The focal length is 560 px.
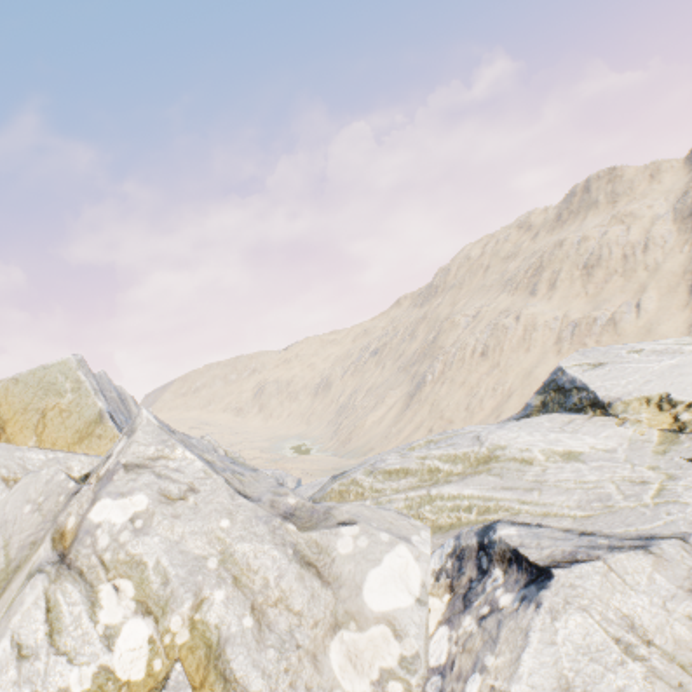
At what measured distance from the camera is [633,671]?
17.2 feet

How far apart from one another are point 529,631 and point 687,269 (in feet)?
230

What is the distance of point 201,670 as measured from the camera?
17.2 feet

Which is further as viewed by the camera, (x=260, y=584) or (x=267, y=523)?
(x=267, y=523)

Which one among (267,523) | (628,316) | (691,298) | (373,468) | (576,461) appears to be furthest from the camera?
(628,316)

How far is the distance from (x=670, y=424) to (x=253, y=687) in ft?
39.9

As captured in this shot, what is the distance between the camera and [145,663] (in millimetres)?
5303

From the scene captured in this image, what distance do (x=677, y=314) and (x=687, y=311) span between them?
91 centimetres

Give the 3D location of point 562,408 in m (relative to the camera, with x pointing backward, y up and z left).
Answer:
(-17.02, -1.79, -5.99)

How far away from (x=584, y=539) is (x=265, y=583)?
11.4 ft

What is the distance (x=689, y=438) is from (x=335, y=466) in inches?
2140

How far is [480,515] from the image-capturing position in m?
12.6

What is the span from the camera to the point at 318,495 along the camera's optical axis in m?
17.4

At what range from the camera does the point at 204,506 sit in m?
6.70

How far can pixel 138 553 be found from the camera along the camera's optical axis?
239 inches

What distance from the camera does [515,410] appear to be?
61.5 metres

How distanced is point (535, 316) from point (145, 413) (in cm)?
7515

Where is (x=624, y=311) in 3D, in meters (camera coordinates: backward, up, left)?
(-65.14, 3.78, -29.40)

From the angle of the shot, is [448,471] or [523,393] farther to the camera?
[523,393]

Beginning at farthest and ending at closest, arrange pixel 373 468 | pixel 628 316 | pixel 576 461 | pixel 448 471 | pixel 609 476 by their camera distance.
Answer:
pixel 628 316
pixel 373 468
pixel 448 471
pixel 576 461
pixel 609 476

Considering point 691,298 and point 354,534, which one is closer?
point 354,534

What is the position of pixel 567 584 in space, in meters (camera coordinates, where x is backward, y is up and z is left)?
(-5.77, -2.29, -2.06)

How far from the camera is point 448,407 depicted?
238ft
